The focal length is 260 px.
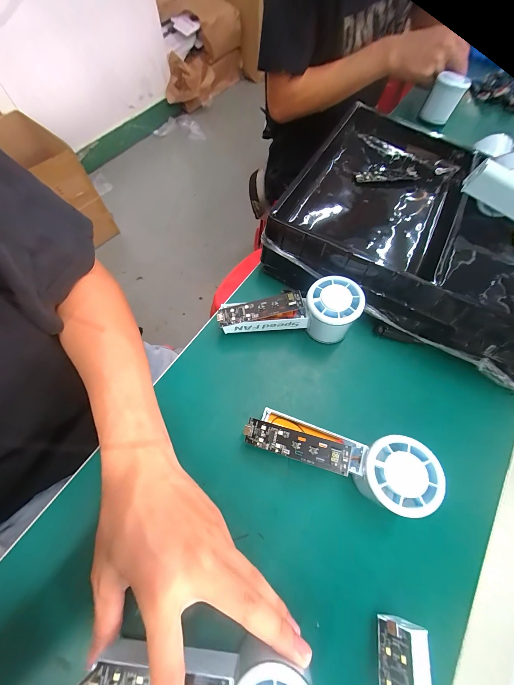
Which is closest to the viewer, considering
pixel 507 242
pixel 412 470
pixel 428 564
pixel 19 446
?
pixel 412 470

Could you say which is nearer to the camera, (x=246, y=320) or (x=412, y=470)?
(x=412, y=470)

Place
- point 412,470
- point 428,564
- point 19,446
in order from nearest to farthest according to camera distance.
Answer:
1. point 412,470
2. point 428,564
3. point 19,446

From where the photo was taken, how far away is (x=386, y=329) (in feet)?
1.002

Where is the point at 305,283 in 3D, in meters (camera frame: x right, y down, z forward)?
(0.060, -0.073, 0.320)

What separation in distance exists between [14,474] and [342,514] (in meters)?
0.366

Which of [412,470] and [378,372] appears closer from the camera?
[412,470]

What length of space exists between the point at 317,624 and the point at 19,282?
362 mm

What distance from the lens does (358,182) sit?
365 millimetres

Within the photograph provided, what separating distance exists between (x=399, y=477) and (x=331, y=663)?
0.515 ft

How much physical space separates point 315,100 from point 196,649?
31.61 inches

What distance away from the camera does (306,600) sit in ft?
0.731

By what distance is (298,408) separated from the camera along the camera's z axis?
0.286 meters

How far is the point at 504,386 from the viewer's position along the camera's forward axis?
0.294 m

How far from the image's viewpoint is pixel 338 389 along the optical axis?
0.968 ft

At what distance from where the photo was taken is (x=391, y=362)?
30.2 cm

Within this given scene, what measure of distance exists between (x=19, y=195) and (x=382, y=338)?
380 millimetres

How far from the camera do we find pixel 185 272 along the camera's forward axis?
1337 mm

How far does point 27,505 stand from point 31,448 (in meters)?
0.146

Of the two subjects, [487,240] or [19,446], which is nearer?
[19,446]

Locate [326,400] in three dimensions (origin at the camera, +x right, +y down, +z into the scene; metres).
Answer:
(0.078, 0.065, 0.291)

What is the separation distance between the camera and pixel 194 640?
19.7 centimetres

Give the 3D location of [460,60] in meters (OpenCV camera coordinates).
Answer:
(0.396, -0.548, 0.508)
